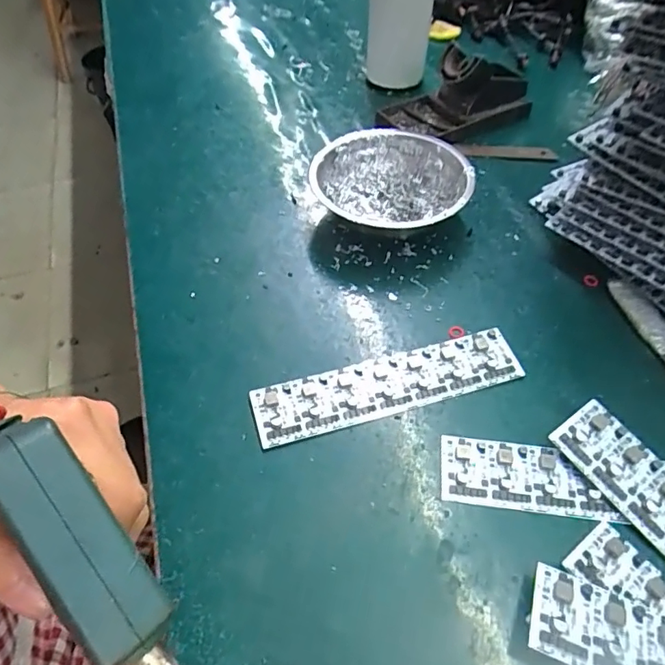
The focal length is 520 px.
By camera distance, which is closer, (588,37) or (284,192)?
(284,192)

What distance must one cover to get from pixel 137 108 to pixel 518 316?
43.2 cm

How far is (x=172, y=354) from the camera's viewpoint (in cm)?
35.2

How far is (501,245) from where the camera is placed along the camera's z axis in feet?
1.364

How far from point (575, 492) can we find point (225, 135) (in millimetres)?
428

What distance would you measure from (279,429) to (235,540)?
6.7 centimetres

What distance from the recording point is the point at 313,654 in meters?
0.247

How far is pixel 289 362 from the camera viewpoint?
1.130 ft

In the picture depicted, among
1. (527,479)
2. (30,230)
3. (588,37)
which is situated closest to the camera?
(527,479)

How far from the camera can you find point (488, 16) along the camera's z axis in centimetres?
60.7

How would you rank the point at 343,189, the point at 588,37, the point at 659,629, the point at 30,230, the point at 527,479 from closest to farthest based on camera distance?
the point at 659,629
the point at 527,479
the point at 343,189
the point at 588,37
the point at 30,230

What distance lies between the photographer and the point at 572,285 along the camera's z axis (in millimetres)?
391

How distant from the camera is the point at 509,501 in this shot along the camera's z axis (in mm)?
292

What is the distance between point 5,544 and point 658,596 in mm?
300

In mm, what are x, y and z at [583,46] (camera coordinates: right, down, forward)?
(266, -304, 548)

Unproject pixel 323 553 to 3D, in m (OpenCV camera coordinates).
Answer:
(-0.005, 0.117, 0.275)

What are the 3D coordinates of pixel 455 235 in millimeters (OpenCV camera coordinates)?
(101, -80, 424)

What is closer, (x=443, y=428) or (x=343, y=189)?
(x=443, y=428)

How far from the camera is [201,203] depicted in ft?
1.477

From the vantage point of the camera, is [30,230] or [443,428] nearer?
[443,428]

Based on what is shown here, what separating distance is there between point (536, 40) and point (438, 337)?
1.527ft

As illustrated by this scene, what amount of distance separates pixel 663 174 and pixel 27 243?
5.091ft

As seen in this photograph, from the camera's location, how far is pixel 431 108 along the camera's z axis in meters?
0.523
